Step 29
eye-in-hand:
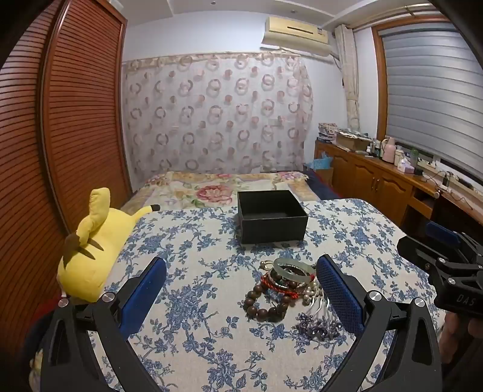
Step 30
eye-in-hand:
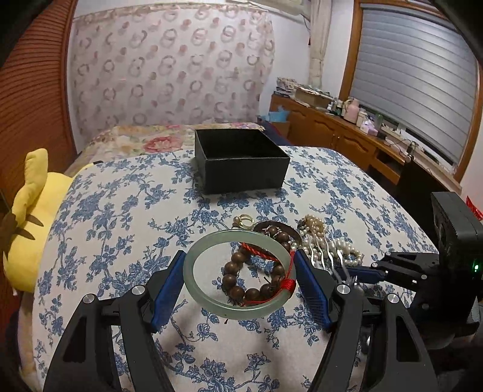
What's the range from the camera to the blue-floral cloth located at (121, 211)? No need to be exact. 0.2 m.
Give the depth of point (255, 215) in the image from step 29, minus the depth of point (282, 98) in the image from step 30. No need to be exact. -1.5 m.
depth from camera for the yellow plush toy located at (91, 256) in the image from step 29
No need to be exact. 0.4 m.
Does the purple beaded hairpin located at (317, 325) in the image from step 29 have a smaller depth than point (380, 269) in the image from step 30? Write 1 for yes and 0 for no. 0
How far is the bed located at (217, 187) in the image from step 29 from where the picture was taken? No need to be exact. 1.4 m.
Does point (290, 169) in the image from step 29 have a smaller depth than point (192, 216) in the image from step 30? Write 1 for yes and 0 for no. 0
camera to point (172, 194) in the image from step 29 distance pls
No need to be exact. 1.2 m.
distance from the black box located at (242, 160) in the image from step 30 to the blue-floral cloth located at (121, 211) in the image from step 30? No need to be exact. 0.2 m.
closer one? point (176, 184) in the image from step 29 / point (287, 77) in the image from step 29 Point (176, 184) in the image from step 29.
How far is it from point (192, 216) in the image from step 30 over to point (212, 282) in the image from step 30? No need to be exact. 0.1 m.
